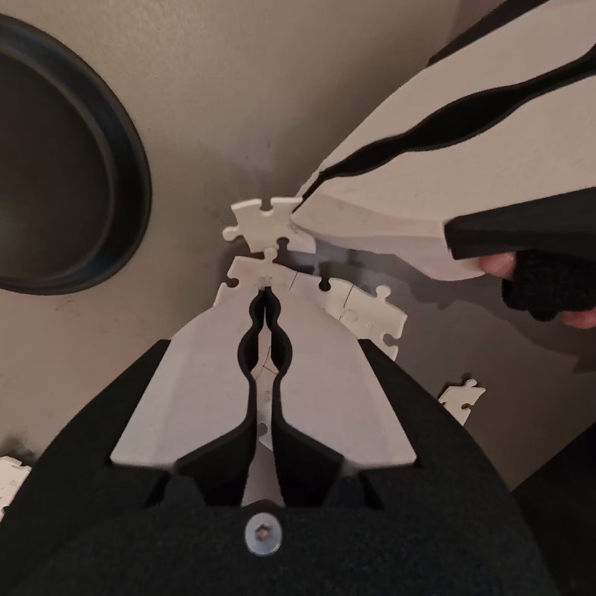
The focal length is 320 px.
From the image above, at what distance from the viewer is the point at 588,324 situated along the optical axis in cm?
11.4

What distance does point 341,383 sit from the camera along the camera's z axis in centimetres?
8.1

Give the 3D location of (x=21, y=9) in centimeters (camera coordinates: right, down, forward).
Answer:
(-8.6, -8.9, 9.4)

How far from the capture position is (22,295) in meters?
0.123

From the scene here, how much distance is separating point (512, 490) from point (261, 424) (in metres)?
0.215

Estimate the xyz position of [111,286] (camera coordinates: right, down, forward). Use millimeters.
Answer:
(-82, -4, 130)

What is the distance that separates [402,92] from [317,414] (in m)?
0.097

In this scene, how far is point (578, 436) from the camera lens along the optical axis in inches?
9.46

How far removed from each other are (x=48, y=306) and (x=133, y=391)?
0.088m

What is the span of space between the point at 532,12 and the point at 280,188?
8.4cm

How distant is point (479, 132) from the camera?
0.269 feet

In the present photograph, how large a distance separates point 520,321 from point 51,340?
0.238 meters

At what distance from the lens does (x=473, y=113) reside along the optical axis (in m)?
0.094

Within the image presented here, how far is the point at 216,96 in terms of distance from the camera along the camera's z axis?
0.115m

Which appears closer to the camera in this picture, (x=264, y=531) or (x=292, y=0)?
(x=264, y=531)

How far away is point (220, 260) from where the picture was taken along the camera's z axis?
137 mm

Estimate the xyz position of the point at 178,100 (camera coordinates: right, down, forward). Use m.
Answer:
(-0.043, -0.070, 0.113)

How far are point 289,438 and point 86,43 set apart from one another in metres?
0.136

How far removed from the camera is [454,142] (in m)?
0.084
